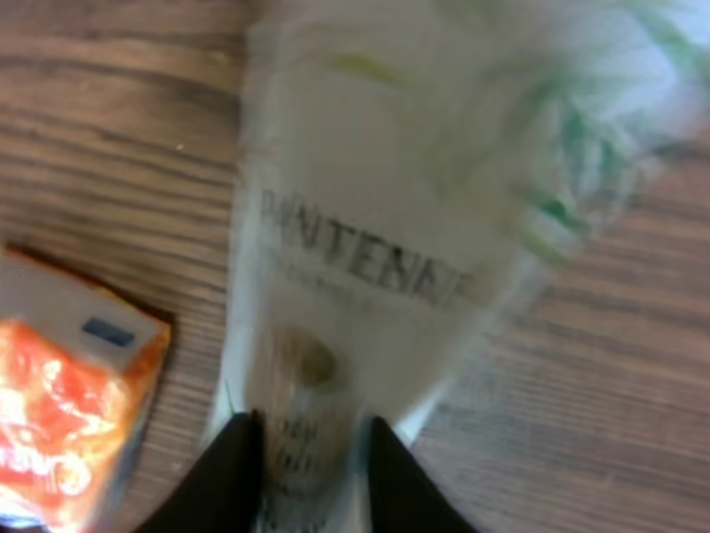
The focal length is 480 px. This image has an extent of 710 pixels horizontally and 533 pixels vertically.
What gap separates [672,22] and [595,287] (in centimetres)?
4.8

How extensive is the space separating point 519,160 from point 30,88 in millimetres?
106

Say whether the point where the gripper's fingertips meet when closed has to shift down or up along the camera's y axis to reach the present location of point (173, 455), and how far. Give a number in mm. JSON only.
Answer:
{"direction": "down", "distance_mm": 22}

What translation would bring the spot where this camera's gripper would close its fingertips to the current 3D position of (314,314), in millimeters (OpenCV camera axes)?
(0, -25, 4)

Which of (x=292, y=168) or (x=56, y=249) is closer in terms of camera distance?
(x=292, y=168)

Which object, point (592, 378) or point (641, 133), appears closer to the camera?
point (641, 133)

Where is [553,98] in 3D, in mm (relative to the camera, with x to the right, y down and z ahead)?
(33, -28, 83)

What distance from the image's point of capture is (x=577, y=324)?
105 mm

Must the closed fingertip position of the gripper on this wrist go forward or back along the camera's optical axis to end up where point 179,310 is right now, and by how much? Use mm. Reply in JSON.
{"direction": "forward", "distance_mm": 24}

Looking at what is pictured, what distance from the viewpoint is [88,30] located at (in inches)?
3.77

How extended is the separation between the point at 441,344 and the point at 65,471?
91mm

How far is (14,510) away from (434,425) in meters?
0.108

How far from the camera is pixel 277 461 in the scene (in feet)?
0.261

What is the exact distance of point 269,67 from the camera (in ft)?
0.306

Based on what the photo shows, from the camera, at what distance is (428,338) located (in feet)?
0.340

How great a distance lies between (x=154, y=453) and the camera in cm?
14.1

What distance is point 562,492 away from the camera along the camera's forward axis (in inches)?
4.82

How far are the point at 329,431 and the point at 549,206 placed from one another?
5.6cm

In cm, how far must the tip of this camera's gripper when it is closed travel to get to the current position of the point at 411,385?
2.8

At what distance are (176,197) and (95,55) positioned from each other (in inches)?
1.34

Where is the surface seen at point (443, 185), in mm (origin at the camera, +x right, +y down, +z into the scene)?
(16, -15, 90)

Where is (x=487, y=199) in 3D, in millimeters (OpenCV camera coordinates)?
(24, -12, 90)

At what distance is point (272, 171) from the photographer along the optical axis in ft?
0.312

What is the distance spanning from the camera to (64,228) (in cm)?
11.5

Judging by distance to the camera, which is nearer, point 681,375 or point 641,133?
point 641,133
